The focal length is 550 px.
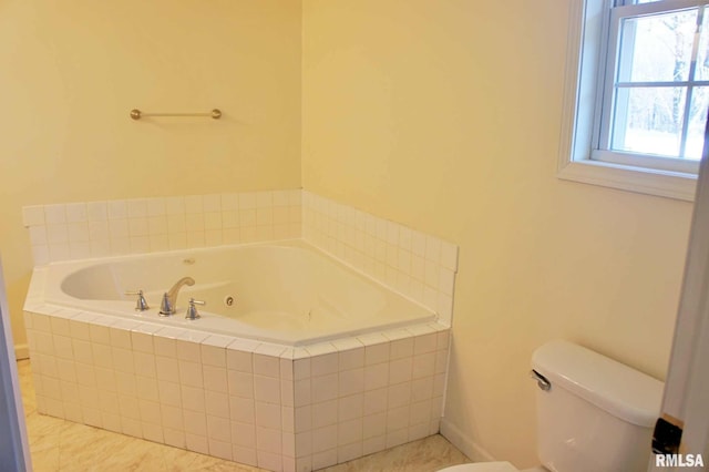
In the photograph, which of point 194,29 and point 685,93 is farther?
point 194,29

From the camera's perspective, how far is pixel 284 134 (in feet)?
11.6

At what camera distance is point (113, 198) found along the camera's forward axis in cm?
321

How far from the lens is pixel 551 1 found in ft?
5.85

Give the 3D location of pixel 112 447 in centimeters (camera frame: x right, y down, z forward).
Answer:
(-106, 92, 240)

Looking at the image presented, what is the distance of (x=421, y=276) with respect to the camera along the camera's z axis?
2.53m

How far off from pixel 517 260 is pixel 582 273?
11.1 inches

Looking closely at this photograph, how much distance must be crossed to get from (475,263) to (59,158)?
235 cm

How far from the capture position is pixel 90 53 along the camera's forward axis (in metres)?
3.00

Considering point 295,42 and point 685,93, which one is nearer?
point 685,93

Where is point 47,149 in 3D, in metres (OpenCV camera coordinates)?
(-1.69, -0.48, 3.02)

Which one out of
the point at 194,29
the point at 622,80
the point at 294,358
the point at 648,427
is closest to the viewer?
the point at 648,427

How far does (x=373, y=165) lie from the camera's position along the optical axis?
284 cm

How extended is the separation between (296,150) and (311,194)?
1.02 ft

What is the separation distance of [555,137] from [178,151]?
2274mm

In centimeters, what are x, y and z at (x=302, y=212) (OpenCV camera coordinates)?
(-35, -16, 369)

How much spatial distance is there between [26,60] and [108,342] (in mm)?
1615

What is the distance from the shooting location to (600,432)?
4.81 feet

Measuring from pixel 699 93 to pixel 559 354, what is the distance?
32.9 inches

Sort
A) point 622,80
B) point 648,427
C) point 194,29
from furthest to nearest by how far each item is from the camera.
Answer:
point 194,29
point 622,80
point 648,427

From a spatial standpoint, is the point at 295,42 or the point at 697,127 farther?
the point at 295,42

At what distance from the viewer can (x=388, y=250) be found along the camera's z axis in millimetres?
2764

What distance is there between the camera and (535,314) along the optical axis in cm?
196
